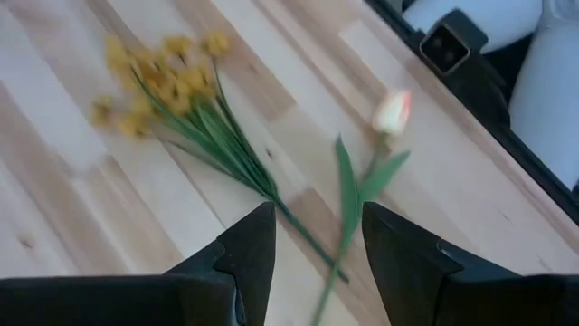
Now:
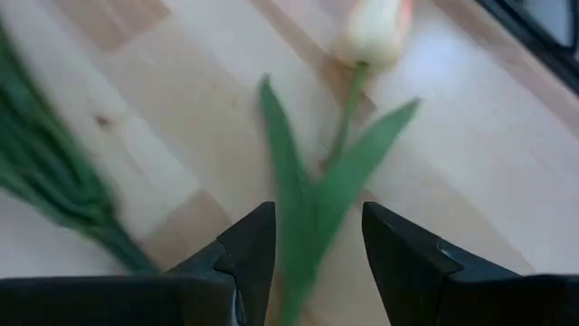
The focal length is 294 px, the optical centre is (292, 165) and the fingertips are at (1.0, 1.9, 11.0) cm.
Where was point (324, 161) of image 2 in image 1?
[364, 175]
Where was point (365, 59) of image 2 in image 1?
[386, 131]
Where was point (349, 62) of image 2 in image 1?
[378, 131]
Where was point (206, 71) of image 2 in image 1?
[312, 131]
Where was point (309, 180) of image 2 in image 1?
[357, 184]
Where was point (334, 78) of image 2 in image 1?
[371, 136]
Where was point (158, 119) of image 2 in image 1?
[293, 155]
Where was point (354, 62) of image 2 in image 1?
[380, 132]
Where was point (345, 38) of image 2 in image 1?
[377, 120]
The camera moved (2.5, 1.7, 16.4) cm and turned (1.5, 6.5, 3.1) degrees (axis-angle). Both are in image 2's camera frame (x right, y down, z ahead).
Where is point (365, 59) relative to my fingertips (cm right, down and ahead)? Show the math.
In image 1: (386, 131)
Lens distortion: small
With the camera's turn undone = (386, 131) rotated by (-1.5, -6.5, -3.1) degrees = (348, 136)
Shift in y = 136 − 59 = 77 px
Pixels from centre = 136 − 165 = -29 px
Depth = (focal length × move down − pixels from centre × move ahead) / shift = (294 × 1.7 − (-29) × 16.4) / 77 = (499.8 − (-475.6)) / 77 = 975.4 / 77 = 12.7 cm
Right of the camera = (x − centre x) × depth / focal length = (365 − 292) × 12.7 / 294 = 3.2 cm
Down from the camera = (y − centre y) × depth / focal length = (59 − 165) × 12.7 / 294 = -4.6 cm
Offset = (right, down, depth) − fingertips = (3.2, -4.6, 12.7) − (1.0, 1.9, 11.0) = (2.2, -6.5, 1.7) cm
If I closed now, would that point be between the fingertips? no
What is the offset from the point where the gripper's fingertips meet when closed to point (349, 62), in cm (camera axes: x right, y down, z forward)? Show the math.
In image 1: (378, 131)
Lens distortion: small
With the camera's turn undone = (378, 131) rotated by (-1.5, -6.5, -3.1) degrees = (341, 136)
Shift in y = 136 − 62 = 74 px
Pixels from centre = 136 − 165 = -29 px
Depth = (focal length × move down − pixels from centre × move ahead) / shift = (294 × 1.7 − (-29) × 16.4) / 74 = (499.8 − (-475.6)) / 74 = 975.4 / 74 = 13.2 cm
Right of the camera = (x − centre x) × depth / focal length = (349 − 292) × 13.2 / 294 = 2.6 cm
Down from the camera = (y − centre y) × depth / focal length = (62 − 165) × 13.2 / 294 = -4.6 cm
Offset = (right, down, depth) − fingertips = (2.6, -4.6, 13.2) − (1.0, 1.9, 11.0) = (1.6, -6.5, 2.2) cm
If I closed now, would that point be between the fingertips? no
